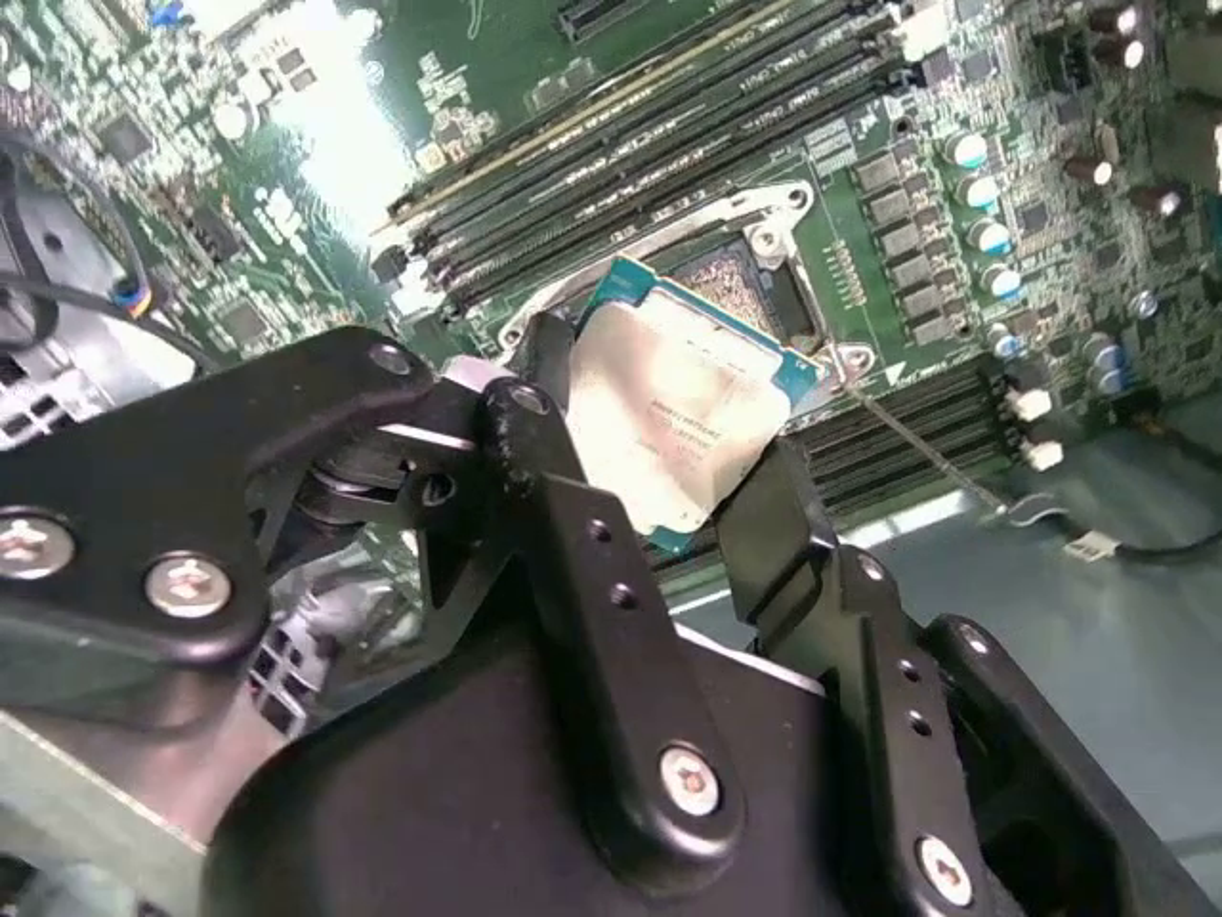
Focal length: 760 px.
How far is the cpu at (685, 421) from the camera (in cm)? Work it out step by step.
Physical size ≈ 4.2 cm
Opposite edges: (572, 357), (754, 461)
Apparent size = √((754 − 572)² + (461 − 357)²) = 210 px
Distance from the camera = focal length × physical size ÷ apparent size = 760 × 4.2 ÷ 210 = 15.2 cm
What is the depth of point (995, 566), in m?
0.24
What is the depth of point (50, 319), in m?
0.23
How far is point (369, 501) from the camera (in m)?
0.10
